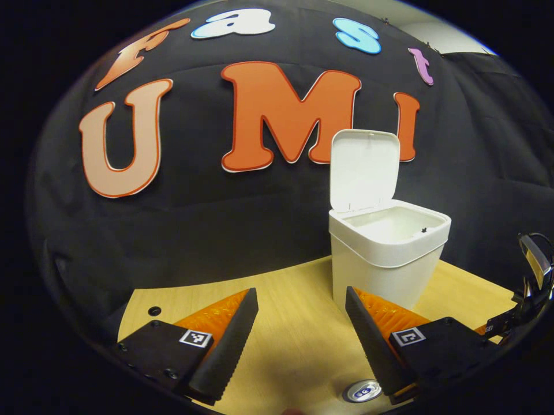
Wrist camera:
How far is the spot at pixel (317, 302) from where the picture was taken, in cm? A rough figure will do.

39 cm.

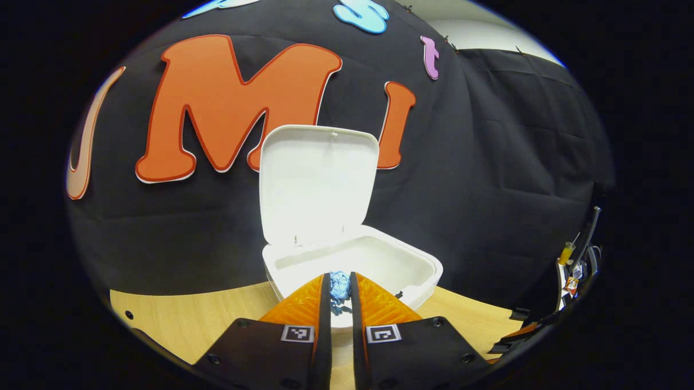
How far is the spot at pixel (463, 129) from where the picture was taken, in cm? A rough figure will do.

63 cm.

